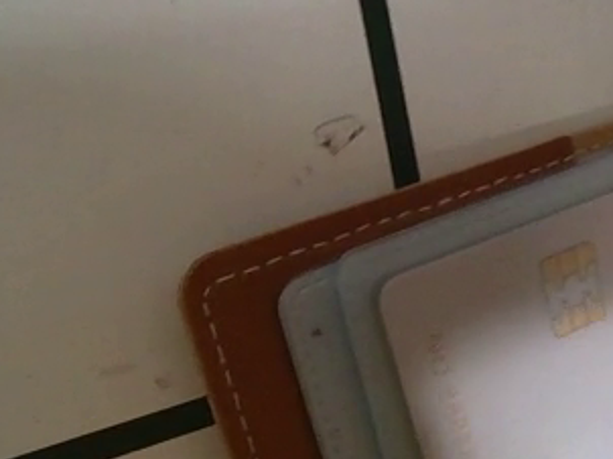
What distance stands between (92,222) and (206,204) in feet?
0.043

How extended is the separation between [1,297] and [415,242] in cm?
4.8

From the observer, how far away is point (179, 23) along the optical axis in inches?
3.82

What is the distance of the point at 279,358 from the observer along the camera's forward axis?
0.097 m

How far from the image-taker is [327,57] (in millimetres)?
102

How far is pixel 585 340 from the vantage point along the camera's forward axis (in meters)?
0.105

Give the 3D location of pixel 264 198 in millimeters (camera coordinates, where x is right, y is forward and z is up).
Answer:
(-5, 102, 4)

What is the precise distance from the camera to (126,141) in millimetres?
97

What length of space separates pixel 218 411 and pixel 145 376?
10mm

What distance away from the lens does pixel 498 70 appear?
109mm

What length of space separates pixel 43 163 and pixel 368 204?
1.52 inches

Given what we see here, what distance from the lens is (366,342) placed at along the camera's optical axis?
3.83 inches

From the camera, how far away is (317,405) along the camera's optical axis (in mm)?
98

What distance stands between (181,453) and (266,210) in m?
0.032

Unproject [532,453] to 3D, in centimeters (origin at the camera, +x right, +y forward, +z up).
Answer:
(3.1, 10.5, -3.0)

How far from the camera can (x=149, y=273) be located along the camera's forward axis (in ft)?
0.324

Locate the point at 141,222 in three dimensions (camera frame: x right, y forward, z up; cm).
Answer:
(-1.9, 9.8, 0.1)

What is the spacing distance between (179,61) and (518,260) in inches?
1.90
